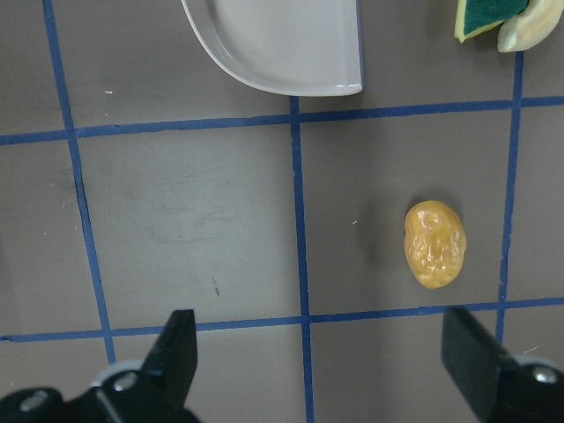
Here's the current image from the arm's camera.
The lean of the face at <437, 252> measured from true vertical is 78°.
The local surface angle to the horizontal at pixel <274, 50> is 3°.
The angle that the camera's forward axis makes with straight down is 14°.
